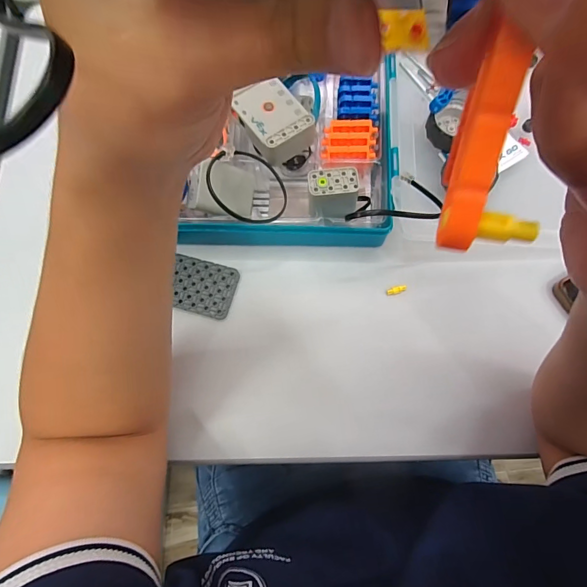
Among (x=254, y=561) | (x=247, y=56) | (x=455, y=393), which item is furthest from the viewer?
(x=455, y=393)

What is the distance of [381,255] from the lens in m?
0.353

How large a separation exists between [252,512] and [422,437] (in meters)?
0.247

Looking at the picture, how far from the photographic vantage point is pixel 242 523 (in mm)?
422

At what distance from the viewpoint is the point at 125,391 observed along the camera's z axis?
24.2cm

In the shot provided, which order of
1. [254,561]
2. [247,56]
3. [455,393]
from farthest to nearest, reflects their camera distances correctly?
[455,393] > [254,561] > [247,56]

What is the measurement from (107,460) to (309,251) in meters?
0.235

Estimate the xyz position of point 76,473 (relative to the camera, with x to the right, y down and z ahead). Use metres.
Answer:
(-0.126, 0.107, 0.216)

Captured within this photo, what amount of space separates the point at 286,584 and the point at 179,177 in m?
0.236

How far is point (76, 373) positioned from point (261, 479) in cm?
29.6

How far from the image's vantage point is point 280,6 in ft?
0.314

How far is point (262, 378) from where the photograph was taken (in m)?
0.336

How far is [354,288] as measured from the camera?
347mm

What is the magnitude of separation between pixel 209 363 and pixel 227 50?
275 mm

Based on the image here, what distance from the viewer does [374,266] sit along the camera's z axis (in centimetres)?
35.1

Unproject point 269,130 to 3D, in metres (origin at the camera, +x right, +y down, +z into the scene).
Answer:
(-0.018, -0.136, 0.324)

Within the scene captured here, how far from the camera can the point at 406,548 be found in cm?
22.2

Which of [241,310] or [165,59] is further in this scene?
[241,310]

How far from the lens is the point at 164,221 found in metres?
0.185

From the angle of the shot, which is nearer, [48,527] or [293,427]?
[48,527]

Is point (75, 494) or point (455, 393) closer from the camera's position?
point (75, 494)

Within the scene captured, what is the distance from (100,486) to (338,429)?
0.602 feet

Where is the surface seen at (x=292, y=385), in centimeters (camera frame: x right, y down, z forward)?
(0.0, 8.7, 33.2)
